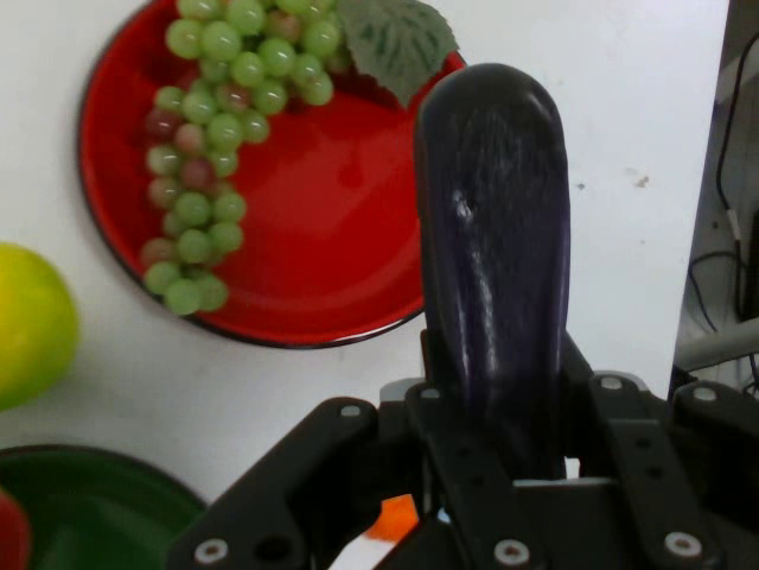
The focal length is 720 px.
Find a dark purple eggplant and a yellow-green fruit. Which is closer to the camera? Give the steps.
Dark purple eggplant: at (492, 225), depth: about 16.2 cm
Yellow-green fruit: at (30, 321), depth: about 31.4 cm
Compare the depths: 16.2 < 31.4
Closer: dark purple eggplant
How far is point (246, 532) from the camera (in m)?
0.107
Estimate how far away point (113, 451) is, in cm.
34.6
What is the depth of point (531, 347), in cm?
16.4
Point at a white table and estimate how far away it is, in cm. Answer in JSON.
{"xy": [640, 119], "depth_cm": 50.0}
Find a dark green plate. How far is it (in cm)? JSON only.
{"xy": [95, 505], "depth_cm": 34.6}
